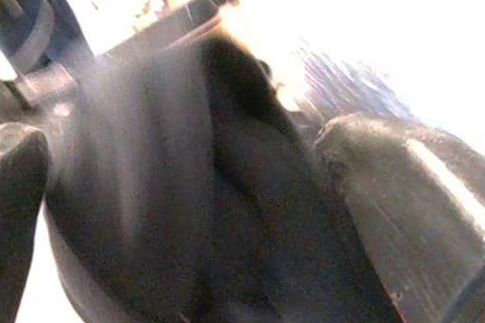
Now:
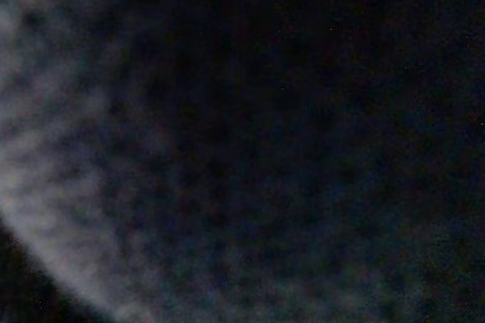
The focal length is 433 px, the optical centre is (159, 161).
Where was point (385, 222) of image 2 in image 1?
on the gripper
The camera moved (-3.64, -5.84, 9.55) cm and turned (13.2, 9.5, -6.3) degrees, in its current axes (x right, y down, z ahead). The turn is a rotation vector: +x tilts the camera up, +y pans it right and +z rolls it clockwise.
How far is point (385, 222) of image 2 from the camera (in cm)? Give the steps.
Same point in image 1: it moves with the camera, so can't triangulate
Estimated depth ≈ 3.6 cm
